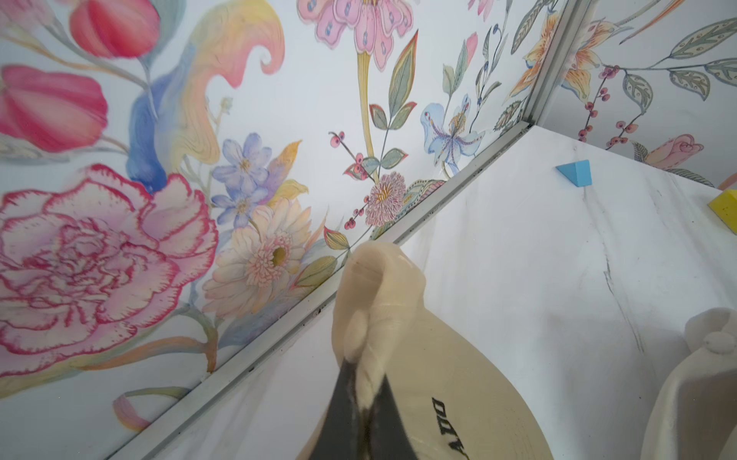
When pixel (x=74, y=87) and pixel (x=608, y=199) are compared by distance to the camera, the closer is pixel (x=74, y=87).
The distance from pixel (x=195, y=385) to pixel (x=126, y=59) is 0.290 m.
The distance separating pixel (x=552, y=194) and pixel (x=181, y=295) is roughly 0.520 m.
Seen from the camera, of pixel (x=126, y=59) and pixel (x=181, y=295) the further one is pixel (x=181, y=295).
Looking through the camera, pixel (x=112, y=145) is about 0.148 m away.
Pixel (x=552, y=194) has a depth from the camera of 0.426 m.
